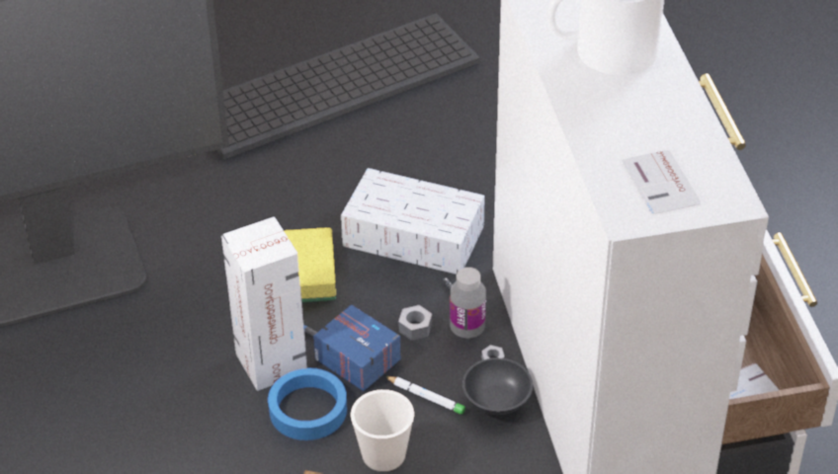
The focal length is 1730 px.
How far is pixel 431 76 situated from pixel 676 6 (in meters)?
0.432

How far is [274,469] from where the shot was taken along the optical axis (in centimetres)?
209.7

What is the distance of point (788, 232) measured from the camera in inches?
93.86

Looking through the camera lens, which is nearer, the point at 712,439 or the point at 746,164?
the point at 712,439

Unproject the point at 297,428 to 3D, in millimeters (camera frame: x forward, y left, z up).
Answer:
(2114, 148, -233)

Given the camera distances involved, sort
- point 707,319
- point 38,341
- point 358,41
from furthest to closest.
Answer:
point 358,41, point 38,341, point 707,319

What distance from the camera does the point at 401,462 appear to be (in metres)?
2.101

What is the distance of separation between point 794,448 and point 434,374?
460mm

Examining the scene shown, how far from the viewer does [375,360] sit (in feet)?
7.121

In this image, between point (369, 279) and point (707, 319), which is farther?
point (369, 279)

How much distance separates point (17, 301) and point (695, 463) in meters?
0.915

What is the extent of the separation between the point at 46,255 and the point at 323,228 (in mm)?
374

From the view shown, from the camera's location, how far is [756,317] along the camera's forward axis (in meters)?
2.133

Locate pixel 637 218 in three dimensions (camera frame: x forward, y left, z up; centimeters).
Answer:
(173.0, -21.8, 1.8)

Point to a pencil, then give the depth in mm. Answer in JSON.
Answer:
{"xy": [428, 395], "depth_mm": 2167}

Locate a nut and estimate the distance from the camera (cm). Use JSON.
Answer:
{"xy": [412, 317], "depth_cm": 226.5}

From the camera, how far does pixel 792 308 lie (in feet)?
6.713

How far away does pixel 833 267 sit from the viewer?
2335 millimetres

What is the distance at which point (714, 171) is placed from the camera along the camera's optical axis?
1.779m
